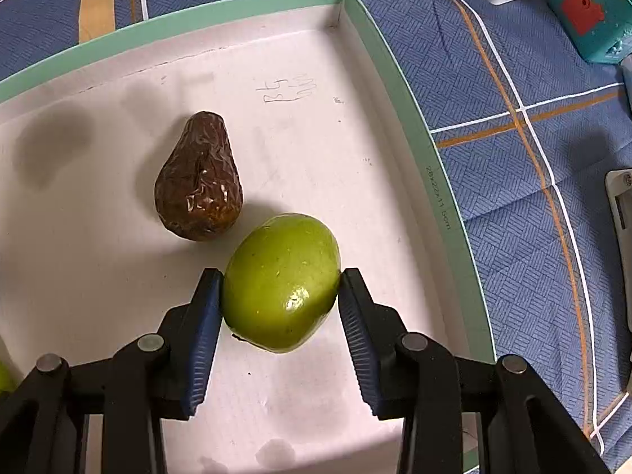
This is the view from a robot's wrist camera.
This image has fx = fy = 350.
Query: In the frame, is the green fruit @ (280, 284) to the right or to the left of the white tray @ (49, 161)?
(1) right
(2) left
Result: 1
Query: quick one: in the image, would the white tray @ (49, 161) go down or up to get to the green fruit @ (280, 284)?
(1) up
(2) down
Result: 2
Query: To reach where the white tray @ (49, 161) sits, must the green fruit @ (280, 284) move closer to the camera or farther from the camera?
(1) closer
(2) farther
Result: 2
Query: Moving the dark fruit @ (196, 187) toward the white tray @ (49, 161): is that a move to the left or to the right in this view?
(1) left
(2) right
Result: 1
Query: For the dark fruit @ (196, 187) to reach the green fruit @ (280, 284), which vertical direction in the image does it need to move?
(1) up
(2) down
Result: 2
